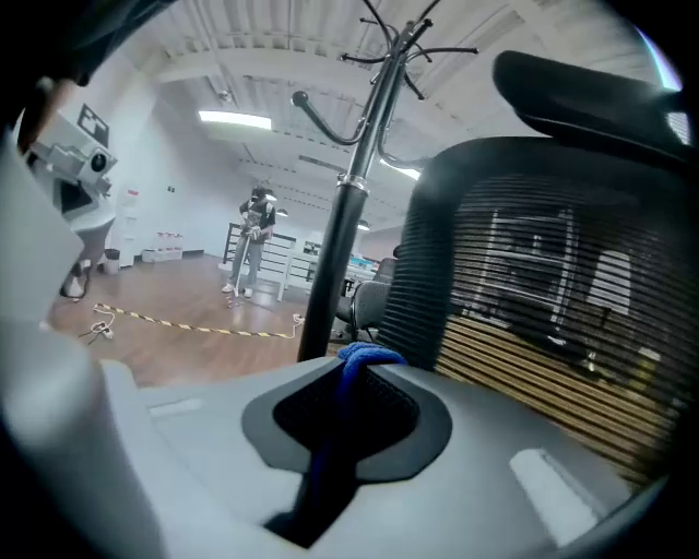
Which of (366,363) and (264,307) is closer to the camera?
(366,363)

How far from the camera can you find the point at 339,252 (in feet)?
0.800

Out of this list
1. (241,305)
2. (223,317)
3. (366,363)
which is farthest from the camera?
(241,305)

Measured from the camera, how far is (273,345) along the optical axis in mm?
1320

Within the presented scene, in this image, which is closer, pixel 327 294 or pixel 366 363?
pixel 366 363

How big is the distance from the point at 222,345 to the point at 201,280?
1814mm

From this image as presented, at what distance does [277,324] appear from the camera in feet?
5.547

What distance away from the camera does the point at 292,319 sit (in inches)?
75.94

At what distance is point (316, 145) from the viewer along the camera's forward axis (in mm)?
2902

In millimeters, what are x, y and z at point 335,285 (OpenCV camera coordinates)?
(-24, 13, 251)

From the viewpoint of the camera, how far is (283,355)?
1229 mm

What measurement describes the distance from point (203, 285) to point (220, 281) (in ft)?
1.348

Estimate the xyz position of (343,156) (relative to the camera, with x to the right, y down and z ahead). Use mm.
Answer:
(-171, -2575, 3068)

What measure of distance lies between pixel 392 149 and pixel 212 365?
3.808 metres

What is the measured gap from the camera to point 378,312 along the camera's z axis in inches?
29.54

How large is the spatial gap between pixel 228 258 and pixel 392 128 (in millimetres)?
4141

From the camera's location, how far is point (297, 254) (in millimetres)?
2438
